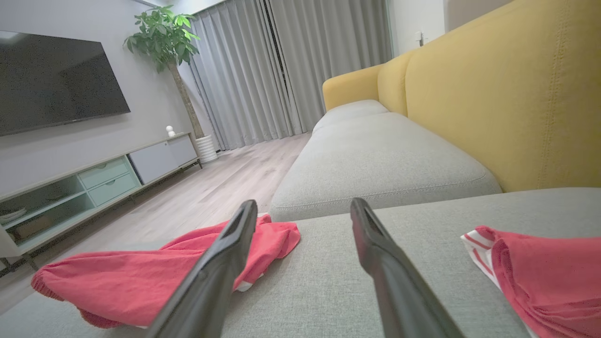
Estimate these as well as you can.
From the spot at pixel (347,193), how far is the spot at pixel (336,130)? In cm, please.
Just about 69.8 cm.

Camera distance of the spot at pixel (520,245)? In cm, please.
I'd say 17.7 cm.

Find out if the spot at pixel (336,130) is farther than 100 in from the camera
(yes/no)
no

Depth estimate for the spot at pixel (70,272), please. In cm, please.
Close to 22.7 cm.

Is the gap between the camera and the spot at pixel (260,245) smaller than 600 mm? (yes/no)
yes

